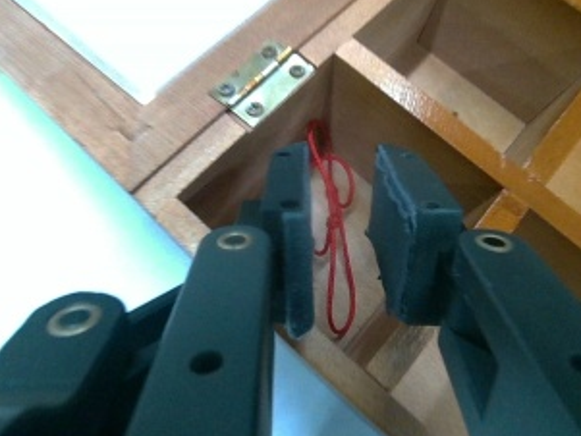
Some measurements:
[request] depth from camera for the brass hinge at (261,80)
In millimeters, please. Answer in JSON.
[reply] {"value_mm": 108}
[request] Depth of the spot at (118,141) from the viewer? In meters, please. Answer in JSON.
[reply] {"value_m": 0.103}
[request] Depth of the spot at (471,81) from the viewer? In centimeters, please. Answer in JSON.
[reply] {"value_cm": 16.7}
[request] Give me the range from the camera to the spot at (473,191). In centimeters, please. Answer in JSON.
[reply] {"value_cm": 10.8}
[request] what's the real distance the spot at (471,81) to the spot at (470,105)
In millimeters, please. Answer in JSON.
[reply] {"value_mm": 11}
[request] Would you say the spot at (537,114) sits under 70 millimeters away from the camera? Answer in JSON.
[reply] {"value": false}
